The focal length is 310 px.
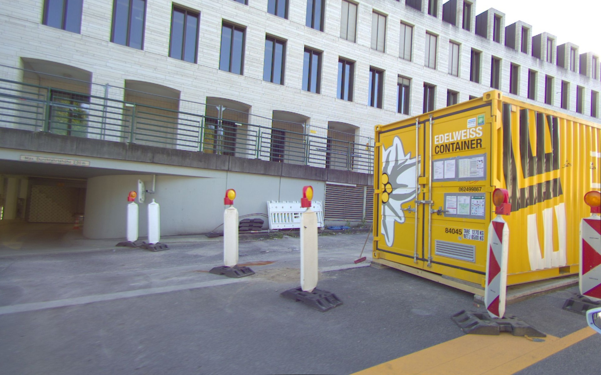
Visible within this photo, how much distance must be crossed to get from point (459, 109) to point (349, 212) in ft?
28.2

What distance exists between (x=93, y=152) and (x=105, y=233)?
2.94 meters

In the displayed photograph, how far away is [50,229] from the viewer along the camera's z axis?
1269 centimetres

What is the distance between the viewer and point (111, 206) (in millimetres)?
10138

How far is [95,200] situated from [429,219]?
34.9 ft

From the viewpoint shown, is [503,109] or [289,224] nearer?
[503,109]

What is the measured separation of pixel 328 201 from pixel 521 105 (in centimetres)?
840

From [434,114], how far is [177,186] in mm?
7975

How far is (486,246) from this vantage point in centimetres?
357

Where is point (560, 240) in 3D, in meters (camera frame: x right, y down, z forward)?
(4.17, 0.79, 4.99)

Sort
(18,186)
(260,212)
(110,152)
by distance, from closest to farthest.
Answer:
(110,152) → (260,212) → (18,186)

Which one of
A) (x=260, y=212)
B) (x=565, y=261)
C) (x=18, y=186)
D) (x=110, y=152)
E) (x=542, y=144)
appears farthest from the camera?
(x=18, y=186)

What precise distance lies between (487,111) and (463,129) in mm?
419

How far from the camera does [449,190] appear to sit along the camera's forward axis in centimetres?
479

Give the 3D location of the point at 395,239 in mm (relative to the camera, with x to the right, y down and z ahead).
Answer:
(1725, 895, 5760)

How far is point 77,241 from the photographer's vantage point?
9798mm

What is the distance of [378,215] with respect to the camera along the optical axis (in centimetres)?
617

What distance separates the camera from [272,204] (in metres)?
11.1

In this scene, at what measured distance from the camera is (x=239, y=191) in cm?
1073

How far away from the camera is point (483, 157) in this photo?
14.0ft

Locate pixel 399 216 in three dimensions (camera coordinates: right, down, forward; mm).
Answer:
(1796, 481, 5706)

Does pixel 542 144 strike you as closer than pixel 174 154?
Yes

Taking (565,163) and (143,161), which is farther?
(143,161)
